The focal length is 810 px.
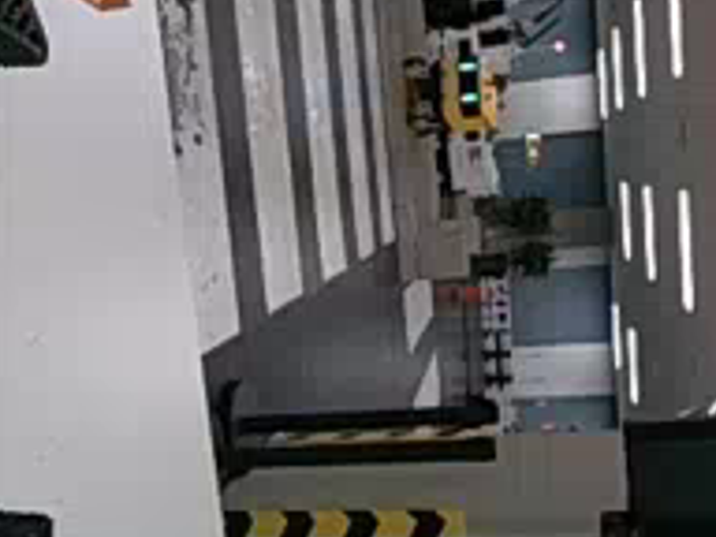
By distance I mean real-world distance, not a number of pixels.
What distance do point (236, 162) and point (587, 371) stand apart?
952.4 centimetres

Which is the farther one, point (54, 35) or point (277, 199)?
point (277, 199)

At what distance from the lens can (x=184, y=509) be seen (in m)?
0.587

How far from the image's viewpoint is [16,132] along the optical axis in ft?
1.384

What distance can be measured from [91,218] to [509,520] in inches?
78.14

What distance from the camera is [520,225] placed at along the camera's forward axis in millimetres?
11661

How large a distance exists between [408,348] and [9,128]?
6396 millimetres

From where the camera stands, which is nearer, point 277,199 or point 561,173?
point 277,199

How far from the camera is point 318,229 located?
4041 millimetres

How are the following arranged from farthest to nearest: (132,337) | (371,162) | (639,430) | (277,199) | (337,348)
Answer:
(371,162), (337,348), (277,199), (639,430), (132,337)

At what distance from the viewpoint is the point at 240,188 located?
296.1 cm

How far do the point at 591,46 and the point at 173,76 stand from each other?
1001.0cm

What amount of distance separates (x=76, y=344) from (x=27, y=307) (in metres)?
0.050

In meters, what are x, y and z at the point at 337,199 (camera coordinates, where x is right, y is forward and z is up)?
(-0.116, 4.460, 0.377)

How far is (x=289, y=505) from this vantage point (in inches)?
95.77

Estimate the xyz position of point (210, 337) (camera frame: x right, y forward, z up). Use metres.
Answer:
(-0.475, 2.594, -0.223)

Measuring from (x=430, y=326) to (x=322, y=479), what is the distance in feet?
18.321

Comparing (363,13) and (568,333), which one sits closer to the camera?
(363,13)

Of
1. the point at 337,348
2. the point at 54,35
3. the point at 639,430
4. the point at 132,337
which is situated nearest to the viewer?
the point at 54,35

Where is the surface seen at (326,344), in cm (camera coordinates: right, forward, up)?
(-16.1, 404.8, -38.4)

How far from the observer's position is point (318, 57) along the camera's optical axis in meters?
4.314

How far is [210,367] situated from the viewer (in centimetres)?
257.9

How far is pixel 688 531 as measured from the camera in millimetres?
1423
